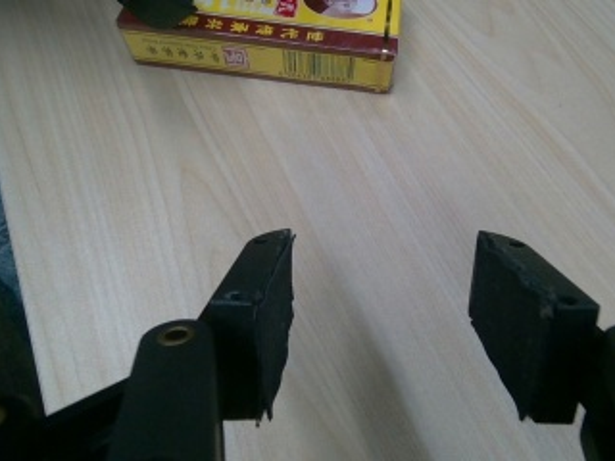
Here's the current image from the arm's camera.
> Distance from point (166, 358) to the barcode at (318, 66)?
The Euclidean distance from the barcode at (318, 66) to point (166, 358) measures 152 millimeters.
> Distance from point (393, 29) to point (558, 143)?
The Euclidean distance from point (558, 143) to point (393, 29) measures 89 millimeters.
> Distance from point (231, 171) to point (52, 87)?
The Euclidean distance from point (52, 87) to point (231, 171) measures 97 millimeters.
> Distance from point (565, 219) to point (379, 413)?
The Euclidean distance from point (379, 413) to point (565, 219) measures 108 millimeters.
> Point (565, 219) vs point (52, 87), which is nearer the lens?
Between point (565, 219) and point (52, 87), the lens is nearest to point (565, 219).
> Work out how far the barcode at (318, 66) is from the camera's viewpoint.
The barcode at (318, 66) is at a depth of 184 millimeters.
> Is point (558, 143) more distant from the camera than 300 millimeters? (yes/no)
No
